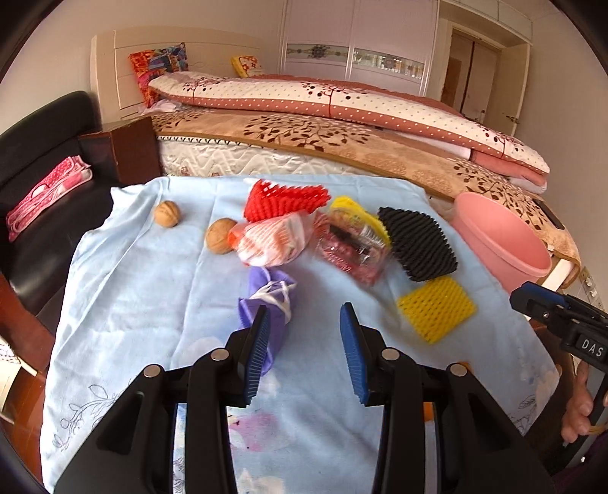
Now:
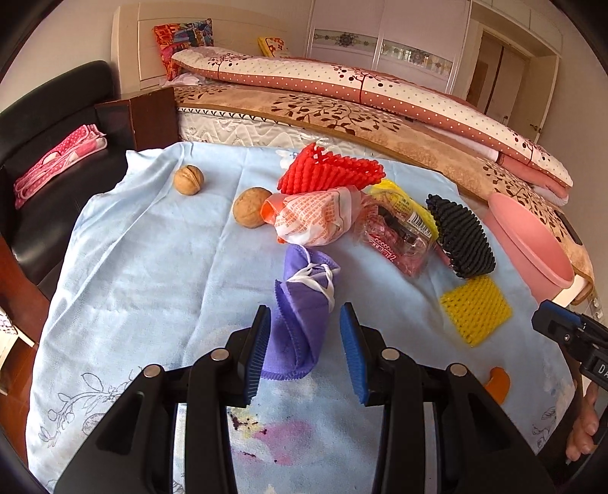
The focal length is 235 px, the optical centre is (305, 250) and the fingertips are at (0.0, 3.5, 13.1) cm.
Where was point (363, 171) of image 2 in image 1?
[309, 198]
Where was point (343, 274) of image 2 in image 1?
[300, 288]
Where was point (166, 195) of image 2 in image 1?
[149, 229]
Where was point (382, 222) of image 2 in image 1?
[335, 238]
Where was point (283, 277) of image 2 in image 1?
[247, 295]
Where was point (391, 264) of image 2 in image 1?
[346, 275]
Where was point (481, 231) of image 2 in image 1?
[439, 235]
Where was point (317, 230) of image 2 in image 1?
[272, 253]
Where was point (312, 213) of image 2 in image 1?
[266, 239]
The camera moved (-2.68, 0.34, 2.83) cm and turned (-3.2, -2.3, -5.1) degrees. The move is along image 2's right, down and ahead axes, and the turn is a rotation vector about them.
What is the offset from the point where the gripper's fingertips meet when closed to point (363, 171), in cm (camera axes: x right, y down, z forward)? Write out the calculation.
In image 1: (309, 198)
Lens distortion: too large to triangulate
Estimated depth ≈ 16.0 cm
Right of the camera ≈ 4.3 cm
Down from the camera ≈ -5.7 cm
From the fingertips = (right, down, depth) - fingertips = (4.3, -5.7, 16.0) - (0.0, 3.5, 13.1) = (4.3, -9.2, 2.9) cm
Would closing now pinch that exact spot? no
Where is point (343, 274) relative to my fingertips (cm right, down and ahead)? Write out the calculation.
In image 1: (300, 288)
Lens distortion: small
Without the rotation = (300, 288) rotated by (3.2, 2.3, 5.1) degrees = (307, 274)
Disparity in x = 307 - 343 = -36 px
Pixels from centre = 307 - 305 = 2 px
Depth = (focal length × move right - pixels from centre × move ahead) / disparity = (235 × (-2.68) - 2 × 2.83) / (-36) = (-629.8 - 5.66) / (-36) = -635.46 / (-36) = 17.7 cm
Right of the camera = (x - centre x) × depth / focal length = (343 - 305) × 17.7 / 235 = 2.9 cm
Down from the camera = (y - centre y) × depth / focal length = (274 - 250) × 17.7 / 235 = 1.8 cm
From the fingertips = (right, down, depth) - fingertips = (2.9, 1.8, 17.7) - (0.0, 3.5, 13.1) = (2.9, -1.7, 4.6) cm
Would closing now pinch that exact spot? no
